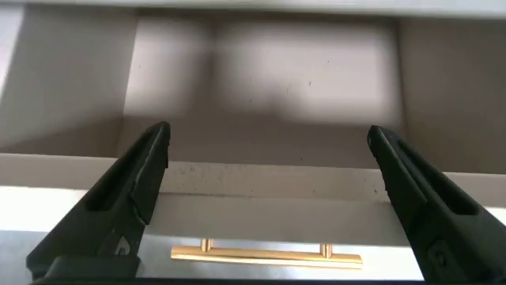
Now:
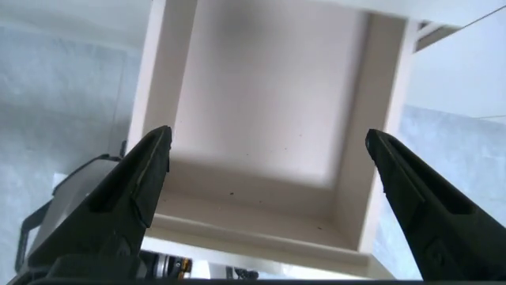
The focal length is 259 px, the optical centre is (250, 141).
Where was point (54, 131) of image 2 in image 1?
out of view
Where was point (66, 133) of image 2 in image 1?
out of view
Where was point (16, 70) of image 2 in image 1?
out of view
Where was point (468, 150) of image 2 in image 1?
out of view
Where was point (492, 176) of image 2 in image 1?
out of view
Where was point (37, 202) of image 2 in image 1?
out of view
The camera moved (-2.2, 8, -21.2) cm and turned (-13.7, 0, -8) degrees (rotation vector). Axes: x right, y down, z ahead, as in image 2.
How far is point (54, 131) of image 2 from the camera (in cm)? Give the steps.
In image 1: out of view, so can't triangulate
Estimated depth ≈ 88.3 cm
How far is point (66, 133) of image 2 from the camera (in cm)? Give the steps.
In image 1: out of view, so can't triangulate
Estimated depth ≈ 88.2 cm
